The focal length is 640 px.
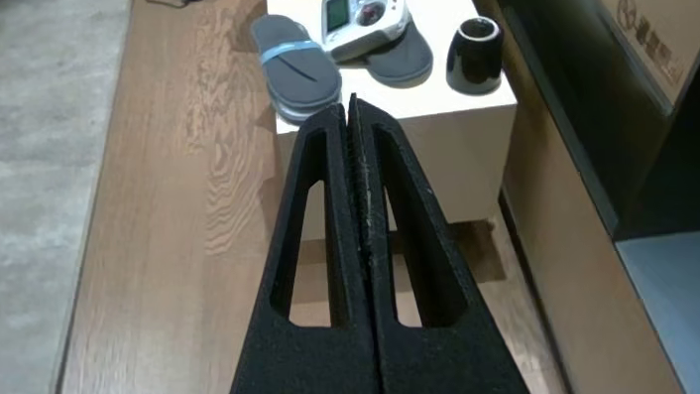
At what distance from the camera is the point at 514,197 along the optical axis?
4.204 feet

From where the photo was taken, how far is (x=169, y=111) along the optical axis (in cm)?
160.7

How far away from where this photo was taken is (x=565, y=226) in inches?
41.54

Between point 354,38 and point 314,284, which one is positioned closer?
point 354,38

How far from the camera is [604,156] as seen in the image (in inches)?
36.64

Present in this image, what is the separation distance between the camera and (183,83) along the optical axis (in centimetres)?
167.2

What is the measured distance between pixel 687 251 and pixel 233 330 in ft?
2.52

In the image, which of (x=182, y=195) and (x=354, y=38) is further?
(x=182, y=195)

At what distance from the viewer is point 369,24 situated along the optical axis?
1059 mm

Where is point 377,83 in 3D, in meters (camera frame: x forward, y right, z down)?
(1.048, 0.040, -0.188)

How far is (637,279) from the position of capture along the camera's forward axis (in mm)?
847

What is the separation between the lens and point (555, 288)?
3.696 ft

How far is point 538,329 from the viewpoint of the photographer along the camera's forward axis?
121.7 centimetres

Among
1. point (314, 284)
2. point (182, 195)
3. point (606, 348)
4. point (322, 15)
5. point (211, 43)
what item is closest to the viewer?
point (606, 348)

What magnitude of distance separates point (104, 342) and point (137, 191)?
1.226 ft

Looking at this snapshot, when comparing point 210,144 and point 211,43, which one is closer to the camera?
point 210,144

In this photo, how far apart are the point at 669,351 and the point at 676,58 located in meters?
0.34

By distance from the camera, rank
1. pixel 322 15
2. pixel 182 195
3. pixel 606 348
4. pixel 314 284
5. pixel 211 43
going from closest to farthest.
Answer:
pixel 606 348 < pixel 322 15 < pixel 314 284 < pixel 182 195 < pixel 211 43

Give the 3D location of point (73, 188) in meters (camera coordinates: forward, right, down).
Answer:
(1.455, -0.654, -0.022)

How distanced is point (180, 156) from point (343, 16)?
0.62 m

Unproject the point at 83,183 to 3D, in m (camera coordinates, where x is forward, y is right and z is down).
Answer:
(1.463, -0.634, -0.034)

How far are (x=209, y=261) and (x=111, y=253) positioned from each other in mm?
219

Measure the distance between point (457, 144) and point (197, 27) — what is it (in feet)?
3.45
